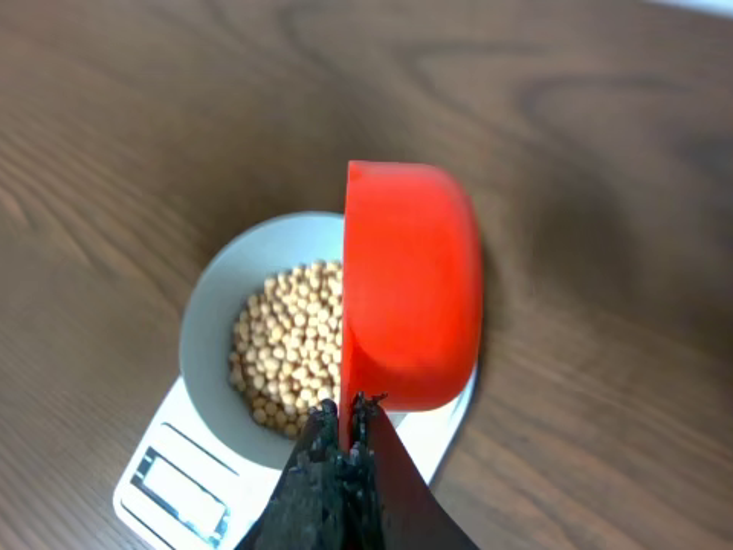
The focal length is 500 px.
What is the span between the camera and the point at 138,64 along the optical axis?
15.89 inches

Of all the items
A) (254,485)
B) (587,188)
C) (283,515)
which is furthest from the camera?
(587,188)

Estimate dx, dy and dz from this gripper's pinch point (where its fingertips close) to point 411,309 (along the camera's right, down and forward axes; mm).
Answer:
(15, -28, 0)

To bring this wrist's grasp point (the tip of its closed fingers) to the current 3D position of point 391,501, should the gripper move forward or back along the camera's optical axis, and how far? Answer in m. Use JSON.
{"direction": "back", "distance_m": 0.032}

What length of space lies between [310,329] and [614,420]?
16.9 cm

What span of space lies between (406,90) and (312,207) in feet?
0.360

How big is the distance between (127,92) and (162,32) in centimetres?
6.3

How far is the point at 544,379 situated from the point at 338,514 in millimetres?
247

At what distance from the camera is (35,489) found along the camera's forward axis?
303 mm

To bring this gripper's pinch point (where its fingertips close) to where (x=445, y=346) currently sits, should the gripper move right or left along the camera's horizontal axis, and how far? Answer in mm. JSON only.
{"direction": "right", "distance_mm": 22}

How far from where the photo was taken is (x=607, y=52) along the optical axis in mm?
344

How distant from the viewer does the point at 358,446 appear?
7.7cm

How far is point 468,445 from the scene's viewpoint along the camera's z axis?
27.8 cm

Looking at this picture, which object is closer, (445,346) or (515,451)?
(445,346)

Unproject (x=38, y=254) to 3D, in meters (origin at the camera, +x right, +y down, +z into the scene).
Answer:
(-0.249, -0.016, 0.358)

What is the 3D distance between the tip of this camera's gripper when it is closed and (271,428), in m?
0.165

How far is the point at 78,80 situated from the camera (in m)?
0.409

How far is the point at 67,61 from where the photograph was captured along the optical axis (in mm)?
417

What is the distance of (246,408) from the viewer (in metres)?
0.253

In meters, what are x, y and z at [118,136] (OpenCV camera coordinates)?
(-0.199, -0.111, 0.382)

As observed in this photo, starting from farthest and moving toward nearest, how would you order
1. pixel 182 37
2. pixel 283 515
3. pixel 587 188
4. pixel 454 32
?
pixel 182 37 > pixel 454 32 > pixel 587 188 > pixel 283 515

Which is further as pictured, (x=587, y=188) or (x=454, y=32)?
(x=454, y=32)

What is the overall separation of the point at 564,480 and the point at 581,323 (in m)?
0.086

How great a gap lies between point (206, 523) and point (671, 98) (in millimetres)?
381

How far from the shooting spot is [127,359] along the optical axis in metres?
0.322

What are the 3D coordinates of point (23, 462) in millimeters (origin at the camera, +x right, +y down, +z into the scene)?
(-225, 123, 309)
